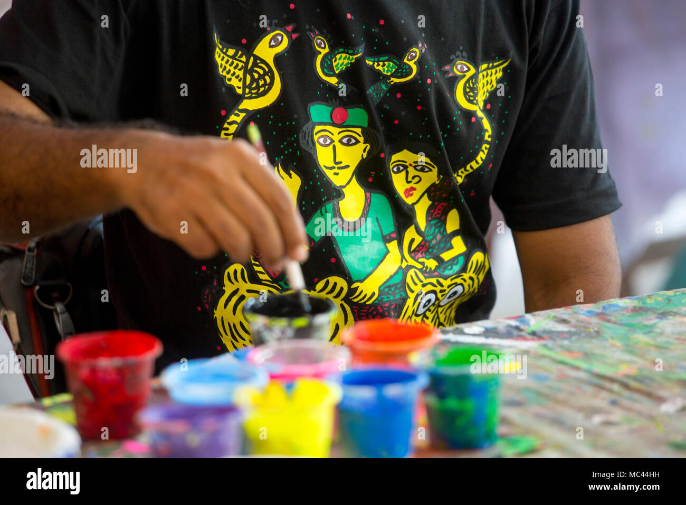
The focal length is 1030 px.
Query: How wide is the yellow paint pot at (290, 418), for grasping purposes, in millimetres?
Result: 55 millimetres
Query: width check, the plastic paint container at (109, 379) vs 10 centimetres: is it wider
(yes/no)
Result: no
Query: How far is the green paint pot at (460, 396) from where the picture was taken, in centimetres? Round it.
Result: 65 centimetres
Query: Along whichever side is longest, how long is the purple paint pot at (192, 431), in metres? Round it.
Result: 0.06 metres
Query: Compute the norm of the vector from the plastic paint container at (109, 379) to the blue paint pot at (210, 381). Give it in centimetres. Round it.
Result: 6 centimetres
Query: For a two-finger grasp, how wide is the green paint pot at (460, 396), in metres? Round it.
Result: 0.07 metres
